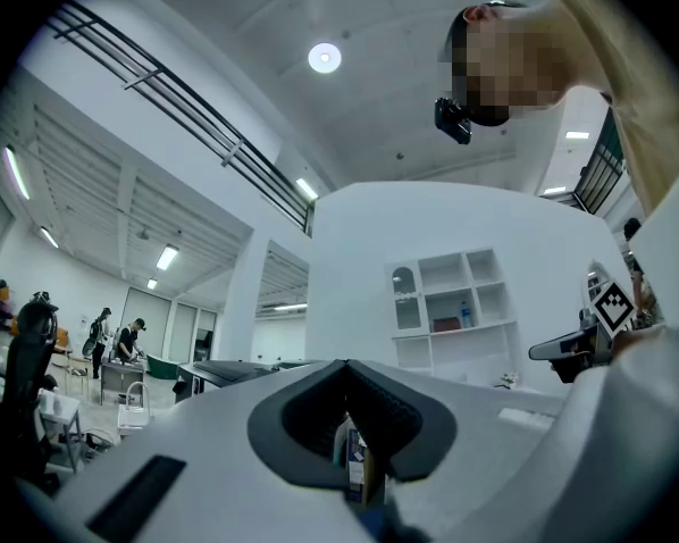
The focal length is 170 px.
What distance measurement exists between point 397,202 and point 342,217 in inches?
34.84

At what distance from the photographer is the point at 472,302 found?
1172 millimetres

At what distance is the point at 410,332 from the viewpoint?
125.5 centimetres

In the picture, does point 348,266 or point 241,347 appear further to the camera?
point 348,266

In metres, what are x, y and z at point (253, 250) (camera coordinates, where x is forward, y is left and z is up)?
(1.764, 0.932, 0.229)

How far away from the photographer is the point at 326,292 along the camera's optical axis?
88.96 inches

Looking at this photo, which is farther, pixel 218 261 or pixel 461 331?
pixel 218 261

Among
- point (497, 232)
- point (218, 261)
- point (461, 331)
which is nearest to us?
point (461, 331)

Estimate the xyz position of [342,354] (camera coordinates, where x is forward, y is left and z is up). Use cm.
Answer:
(182.5, -2.7, -94.6)

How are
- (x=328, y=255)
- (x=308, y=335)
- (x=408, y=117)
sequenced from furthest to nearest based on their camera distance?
1. (x=408, y=117)
2. (x=328, y=255)
3. (x=308, y=335)

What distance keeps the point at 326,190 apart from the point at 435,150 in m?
3.56

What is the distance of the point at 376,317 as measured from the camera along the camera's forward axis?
5.877ft

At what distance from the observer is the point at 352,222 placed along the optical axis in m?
2.49

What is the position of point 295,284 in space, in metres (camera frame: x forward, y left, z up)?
(3.972, 1.028, -0.307)

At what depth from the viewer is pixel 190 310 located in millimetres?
5558

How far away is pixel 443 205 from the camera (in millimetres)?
1844

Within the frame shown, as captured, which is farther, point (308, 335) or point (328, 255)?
point (328, 255)

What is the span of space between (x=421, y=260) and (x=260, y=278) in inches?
64.84

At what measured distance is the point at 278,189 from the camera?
8.649 ft

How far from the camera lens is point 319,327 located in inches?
83.19

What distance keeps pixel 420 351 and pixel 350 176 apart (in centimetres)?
550.1

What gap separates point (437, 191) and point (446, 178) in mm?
4163

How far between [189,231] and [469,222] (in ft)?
12.55
